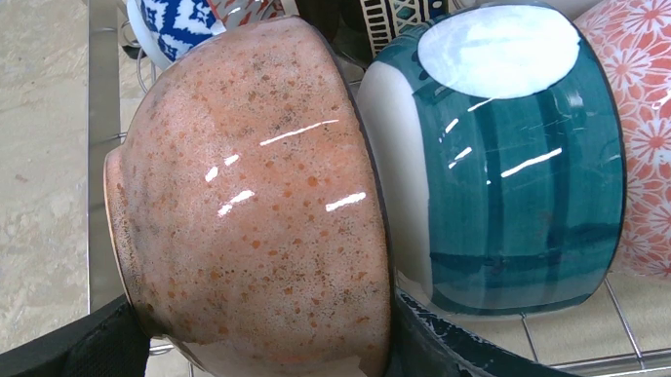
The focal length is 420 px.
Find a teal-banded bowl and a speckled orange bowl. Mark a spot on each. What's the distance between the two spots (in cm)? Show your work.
Teal-banded bowl: pixel (488, 106), depth ~ 10.9 cm
Speckled orange bowl: pixel (247, 216), depth ~ 9.3 cm
Gap in the image plane ~ 6.8 cm
Depth gap = 10.9 - 9.3 = 1.6 cm
Total distance = sqrt(gap in the image plane**2 + depth gap**2) = sqrt(6.8**2 + 1.6**2) = 7.0 cm
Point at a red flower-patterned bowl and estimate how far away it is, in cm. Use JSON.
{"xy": [640, 26], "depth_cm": 12.1}
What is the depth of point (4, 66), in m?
0.347
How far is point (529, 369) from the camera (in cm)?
7.2
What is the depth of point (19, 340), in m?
0.271
